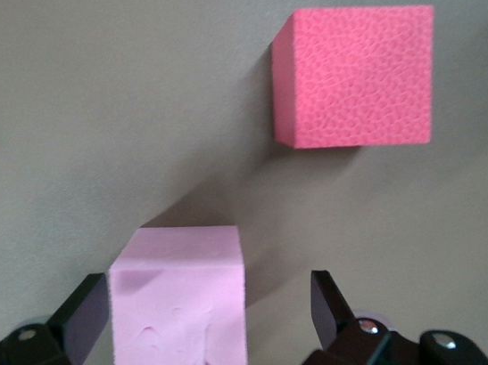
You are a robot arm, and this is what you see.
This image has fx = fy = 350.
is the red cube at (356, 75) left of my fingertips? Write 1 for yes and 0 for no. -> 0
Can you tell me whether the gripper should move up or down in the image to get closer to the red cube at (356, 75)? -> up
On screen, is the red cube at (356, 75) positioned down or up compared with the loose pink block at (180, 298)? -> up
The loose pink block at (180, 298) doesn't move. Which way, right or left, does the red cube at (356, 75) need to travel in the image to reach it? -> left
